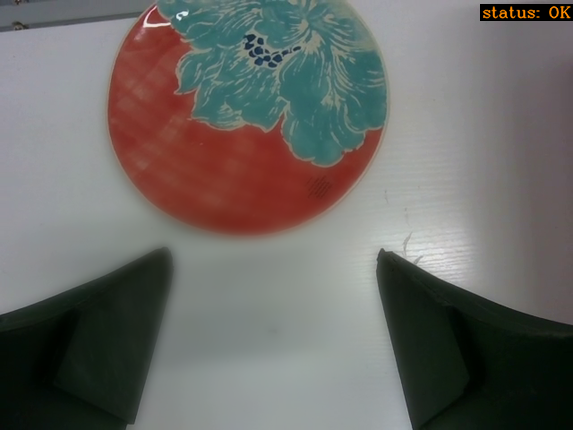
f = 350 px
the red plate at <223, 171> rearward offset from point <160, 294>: 14.0 cm
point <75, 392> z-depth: 8.1 cm
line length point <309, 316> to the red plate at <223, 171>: 13.1 cm
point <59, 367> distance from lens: 7.6 cm
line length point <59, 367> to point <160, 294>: 5.9 cm
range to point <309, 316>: 27.1 cm
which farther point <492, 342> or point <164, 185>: point <164, 185>
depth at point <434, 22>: 29.2 cm
